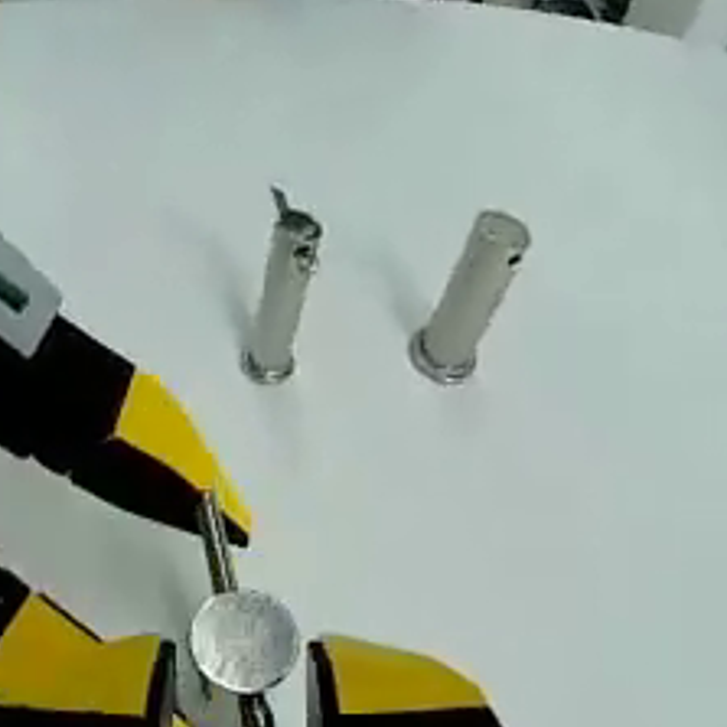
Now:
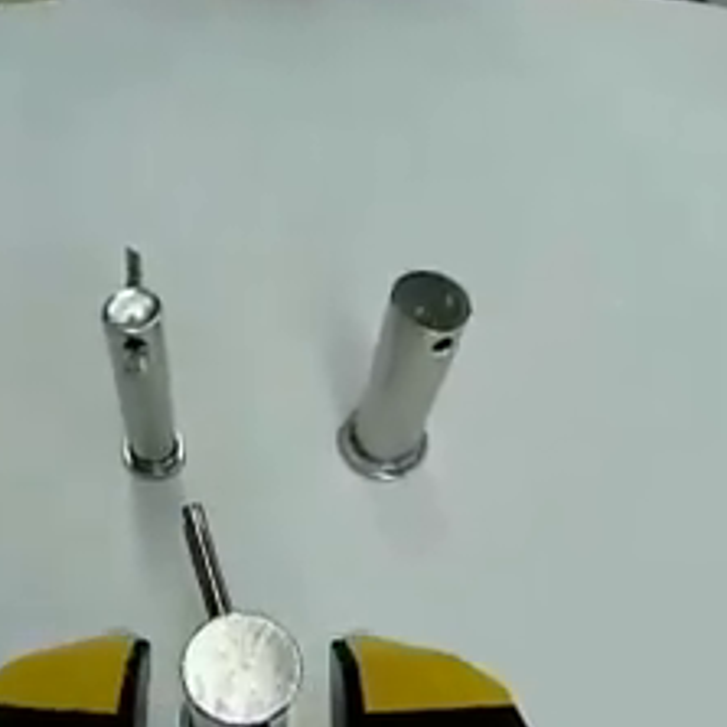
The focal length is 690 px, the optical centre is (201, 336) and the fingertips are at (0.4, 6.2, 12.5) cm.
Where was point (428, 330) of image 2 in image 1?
[503, 249]
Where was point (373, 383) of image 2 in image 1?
[447, 295]
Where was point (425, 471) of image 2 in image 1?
[476, 379]
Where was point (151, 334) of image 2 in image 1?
[315, 246]
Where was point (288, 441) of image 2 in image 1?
[367, 357]
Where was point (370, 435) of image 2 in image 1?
[437, 343]
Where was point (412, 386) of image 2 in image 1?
[481, 296]
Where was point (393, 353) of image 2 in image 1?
[468, 269]
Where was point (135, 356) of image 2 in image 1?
[301, 263]
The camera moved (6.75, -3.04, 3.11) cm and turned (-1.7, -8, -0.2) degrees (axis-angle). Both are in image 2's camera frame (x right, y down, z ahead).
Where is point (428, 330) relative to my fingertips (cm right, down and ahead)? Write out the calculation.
Same point in image 1: (503, 249)
Lens distortion: too large to triangulate
Depth by eye ≈ 15.2 cm
Right of the camera ≈ 5.2 cm
Down from the camera ≈ -0.1 cm
From the fingertips = (right, down, depth) - fingertips = (5.2, -0.1, 15.2) - (0.4, 6.2, 12.5) = (4.8, -6.3, 2.7) cm
Between the fingers? no
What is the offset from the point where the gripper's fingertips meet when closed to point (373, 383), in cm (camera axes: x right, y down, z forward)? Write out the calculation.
Same point in image 1: (447, 295)
Lens distortion: small
Corrected for the turn = (447, 295) rotated by (1.7, 8, 0.2) degrees = (563, 272)
Disparity in x = 563 - 373 = 190 px
Pixels from centre = 563 - 201 = 362 px
Depth = (focal length × move right - pixels from centre × move ahead) / disparity = (690 × 6.75 - 362 × 3.11) / 190 = (4657.5 - 1125.82) / 190 = 3531.68 / 190 = 18.6 cm
Right of the camera = (x - centre x) × depth / focal length = (373 - 201) × 18.6 / 690 = 4.6 cm
Down from the camera = (y - centre y) × depth / focal length = (383 - 336) × 18.6 / 690 = 1.3 cm
From the fingertips = (right, down, depth) - fingertips = (4.6, 1.3, 18.6) - (0.4, 6.2, 12.5) = (4.2, -4.9, 6.1) cm
Between the fingers? no
